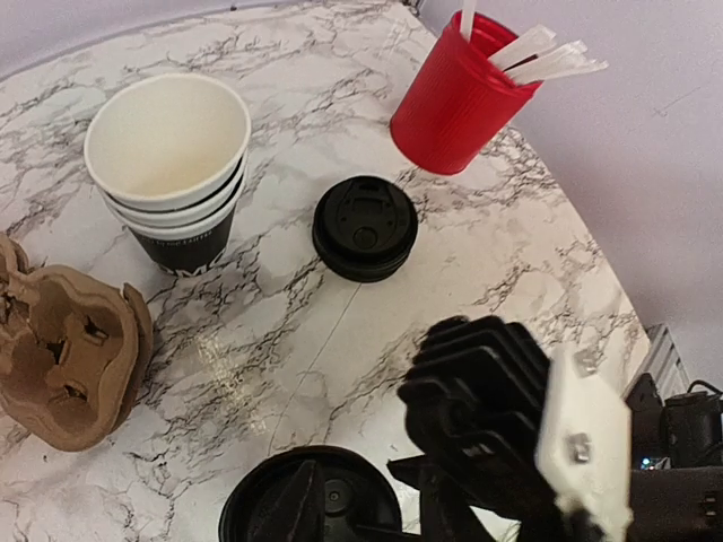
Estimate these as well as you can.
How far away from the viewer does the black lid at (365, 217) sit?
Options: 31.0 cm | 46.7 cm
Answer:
31.0 cm
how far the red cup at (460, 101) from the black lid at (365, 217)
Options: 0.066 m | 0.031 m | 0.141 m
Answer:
0.141 m
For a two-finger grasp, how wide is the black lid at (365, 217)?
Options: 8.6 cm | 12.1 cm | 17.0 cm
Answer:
8.6 cm
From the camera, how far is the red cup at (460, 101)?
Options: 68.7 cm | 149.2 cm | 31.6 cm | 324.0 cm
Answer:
31.6 cm
